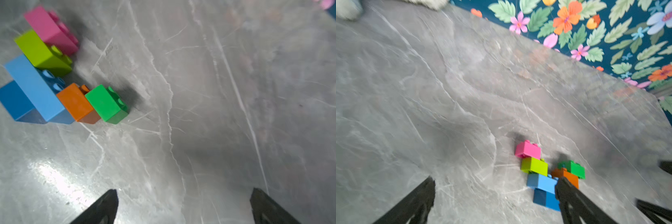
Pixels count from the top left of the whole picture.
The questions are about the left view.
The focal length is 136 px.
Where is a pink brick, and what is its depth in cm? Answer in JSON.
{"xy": [48, 27], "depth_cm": 13.6}
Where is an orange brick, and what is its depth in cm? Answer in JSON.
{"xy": [75, 103], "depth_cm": 13.2}
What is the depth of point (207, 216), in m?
0.168
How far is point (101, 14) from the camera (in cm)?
17.7
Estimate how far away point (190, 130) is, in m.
0.178
